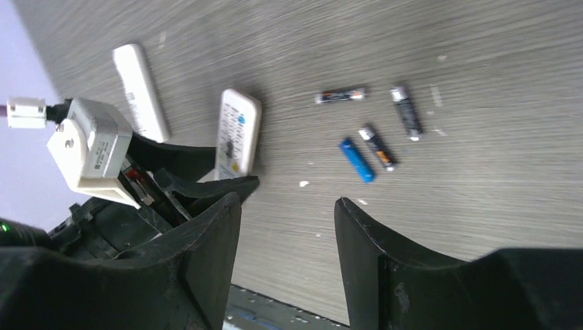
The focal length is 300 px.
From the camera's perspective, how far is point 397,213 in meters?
0.26

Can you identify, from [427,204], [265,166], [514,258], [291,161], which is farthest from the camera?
[265,166]

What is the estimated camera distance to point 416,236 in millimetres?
260

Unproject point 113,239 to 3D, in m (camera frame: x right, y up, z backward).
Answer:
(-0.143, -0.058, -0.233)

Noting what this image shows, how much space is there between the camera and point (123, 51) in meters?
0.38

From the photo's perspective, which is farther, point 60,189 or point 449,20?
point 60,189

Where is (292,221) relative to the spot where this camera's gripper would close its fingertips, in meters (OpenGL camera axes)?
(0.002, -0.047, -0.196)

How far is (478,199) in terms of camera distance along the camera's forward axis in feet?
0.72

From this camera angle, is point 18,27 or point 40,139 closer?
point 18,27

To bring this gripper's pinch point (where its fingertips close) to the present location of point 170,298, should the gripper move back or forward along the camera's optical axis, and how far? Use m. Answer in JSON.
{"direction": "back", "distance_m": 0.088}

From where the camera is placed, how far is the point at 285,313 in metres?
0.43

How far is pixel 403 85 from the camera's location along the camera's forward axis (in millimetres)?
218

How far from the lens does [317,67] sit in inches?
9.91

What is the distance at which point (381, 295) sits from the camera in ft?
0.22

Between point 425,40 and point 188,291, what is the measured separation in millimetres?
206

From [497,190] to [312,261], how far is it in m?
0.21

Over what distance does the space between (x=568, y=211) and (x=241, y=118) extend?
263 millimetres

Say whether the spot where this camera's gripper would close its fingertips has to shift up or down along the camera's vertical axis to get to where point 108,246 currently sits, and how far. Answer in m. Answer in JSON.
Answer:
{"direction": "down", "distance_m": 0.046}

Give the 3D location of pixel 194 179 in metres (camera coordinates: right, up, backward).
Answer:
(-0.110, -0.015, -0.332)

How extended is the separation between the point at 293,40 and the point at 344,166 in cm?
12.0

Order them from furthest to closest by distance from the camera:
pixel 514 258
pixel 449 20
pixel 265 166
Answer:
pixel 265 166 > pixel 449 20 > pixel 514 258

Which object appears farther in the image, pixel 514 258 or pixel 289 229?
pixel 289 229

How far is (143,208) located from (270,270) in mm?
236

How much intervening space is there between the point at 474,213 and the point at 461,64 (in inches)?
4.36

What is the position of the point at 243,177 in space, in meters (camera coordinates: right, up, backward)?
(-0.051, -0.012, -0.304)

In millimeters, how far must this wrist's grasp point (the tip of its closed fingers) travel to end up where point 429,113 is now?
133

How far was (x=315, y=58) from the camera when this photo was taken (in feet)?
0.82
